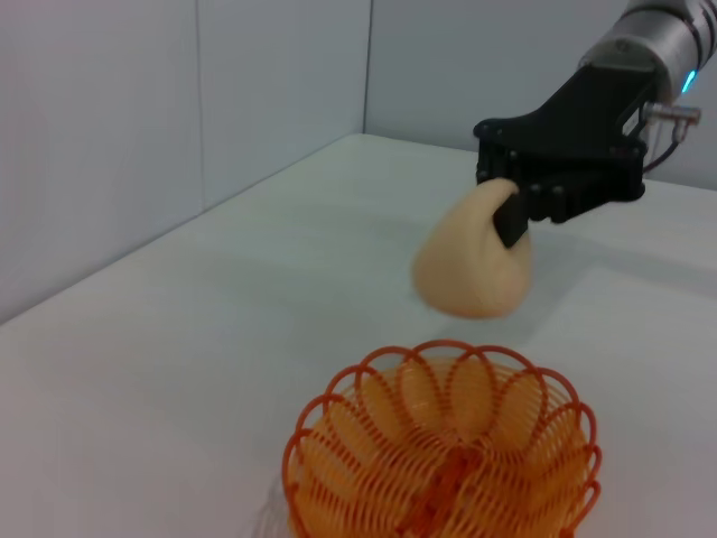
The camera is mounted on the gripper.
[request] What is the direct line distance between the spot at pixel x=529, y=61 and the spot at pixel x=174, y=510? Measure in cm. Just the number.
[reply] 69.4
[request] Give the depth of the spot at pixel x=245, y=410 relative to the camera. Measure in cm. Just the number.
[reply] 39.8
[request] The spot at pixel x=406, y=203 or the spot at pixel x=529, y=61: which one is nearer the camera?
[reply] spot at pixel x=406, y=203
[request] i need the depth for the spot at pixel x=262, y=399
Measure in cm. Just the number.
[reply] 40.8
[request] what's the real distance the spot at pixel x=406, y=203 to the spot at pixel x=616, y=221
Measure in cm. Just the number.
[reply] 21.8
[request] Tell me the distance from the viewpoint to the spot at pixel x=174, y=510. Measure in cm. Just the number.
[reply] 32.9
